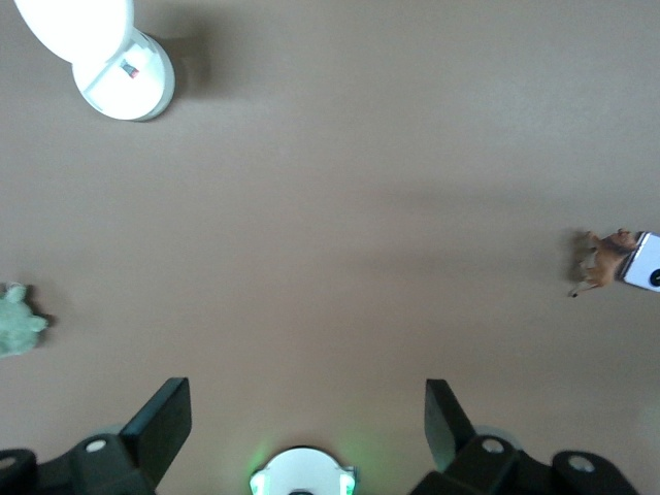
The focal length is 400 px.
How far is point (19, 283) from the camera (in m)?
0.622
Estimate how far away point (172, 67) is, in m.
0.546
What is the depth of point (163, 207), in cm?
59.8
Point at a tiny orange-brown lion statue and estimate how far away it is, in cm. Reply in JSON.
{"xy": [611, 250], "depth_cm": 58.8}
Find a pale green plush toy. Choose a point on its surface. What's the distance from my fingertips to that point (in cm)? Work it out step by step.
Where the fingertips would meet: at (308, 403), depth ≈ 16.4 cm
Pale green plush toy: at (22, 327), depth ≈ 61.1 cm
Ahead = object depth − fingertip depth = 61.1 − 16.4 = 44.7 cm
Right of the fingertips ≈ -47.0 cm
Down from the fingertips ≈ 5.4 cm
Total distance = √(ahead² + right² + down²) = √(44.7² + (-47.0)² + 5.4²) = 65.1 cm
